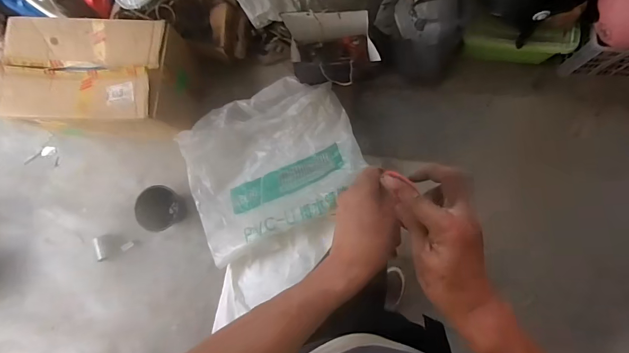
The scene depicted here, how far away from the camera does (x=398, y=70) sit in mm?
1349

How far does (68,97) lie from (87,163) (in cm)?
28.0

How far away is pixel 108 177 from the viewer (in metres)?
1.541

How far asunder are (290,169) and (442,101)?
60.4cm

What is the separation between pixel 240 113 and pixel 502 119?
1.008 m

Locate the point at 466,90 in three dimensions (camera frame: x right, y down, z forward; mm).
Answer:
(567, -322, 1381)

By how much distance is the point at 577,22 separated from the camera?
1.185m

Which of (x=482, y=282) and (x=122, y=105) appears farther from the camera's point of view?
(x=122, y=105)

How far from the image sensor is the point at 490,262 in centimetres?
156.7

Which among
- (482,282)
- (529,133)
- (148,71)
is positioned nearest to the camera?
(482,282)

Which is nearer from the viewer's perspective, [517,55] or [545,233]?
[517,55]

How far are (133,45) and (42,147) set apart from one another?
23.17 inches

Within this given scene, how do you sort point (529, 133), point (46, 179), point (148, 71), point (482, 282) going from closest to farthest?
point (482, 282), point (148, 71), point (529, 133), point (46, 179)

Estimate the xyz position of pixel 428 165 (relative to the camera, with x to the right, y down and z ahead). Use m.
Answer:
(0.120, -0.011, 0.391)

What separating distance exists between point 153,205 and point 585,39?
1.628 metres

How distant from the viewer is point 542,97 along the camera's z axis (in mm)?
1388

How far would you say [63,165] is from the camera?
1614 mm

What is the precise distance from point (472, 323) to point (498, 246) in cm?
137.3

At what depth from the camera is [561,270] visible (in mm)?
1470

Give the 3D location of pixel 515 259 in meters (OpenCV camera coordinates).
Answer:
(0.832, 0.341, 1.543)

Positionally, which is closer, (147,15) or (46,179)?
(147,15)

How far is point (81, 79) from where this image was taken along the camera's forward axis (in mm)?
1353

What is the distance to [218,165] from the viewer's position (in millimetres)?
1471
